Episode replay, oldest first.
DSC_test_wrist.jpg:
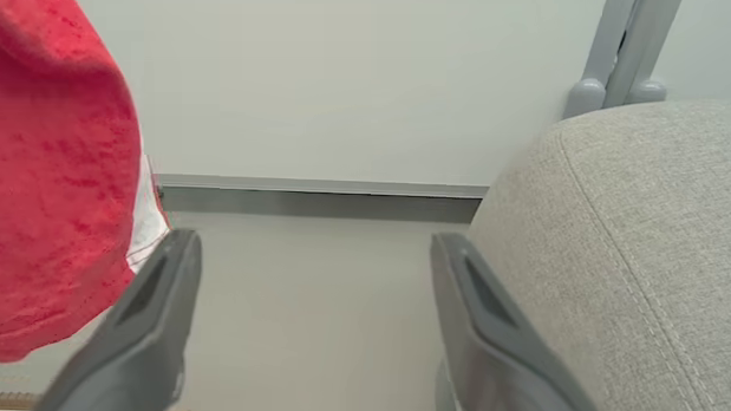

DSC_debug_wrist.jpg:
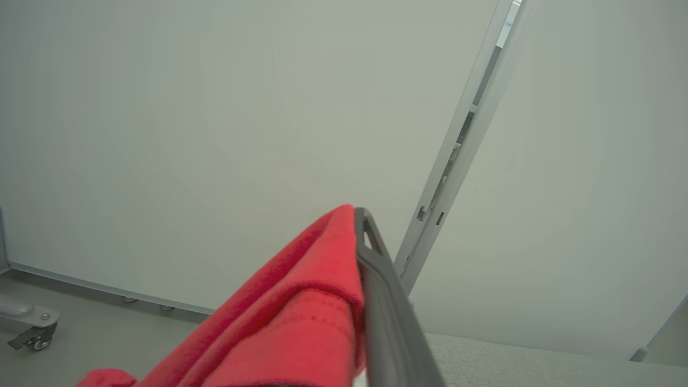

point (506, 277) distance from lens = 72 centimetres
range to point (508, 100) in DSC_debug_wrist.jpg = 58 centimetres
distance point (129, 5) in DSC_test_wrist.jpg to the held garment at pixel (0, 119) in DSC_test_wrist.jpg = 48 centimetres
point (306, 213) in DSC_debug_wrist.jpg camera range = 63 centimetres
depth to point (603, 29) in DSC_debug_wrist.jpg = 54 centimetres
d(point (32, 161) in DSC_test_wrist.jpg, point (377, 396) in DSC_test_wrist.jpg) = 47 centimetres
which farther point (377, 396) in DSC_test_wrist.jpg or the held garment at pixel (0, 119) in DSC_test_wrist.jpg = point (377, 396) in DSC_test_wrist.jpg
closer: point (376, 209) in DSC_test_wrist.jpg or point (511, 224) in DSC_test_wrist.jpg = point (511, 224) in DSC_test_wrist.jpg
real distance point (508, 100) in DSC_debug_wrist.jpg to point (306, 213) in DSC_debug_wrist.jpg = 53 centimetres
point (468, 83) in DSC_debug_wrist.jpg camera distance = 57 centimetres
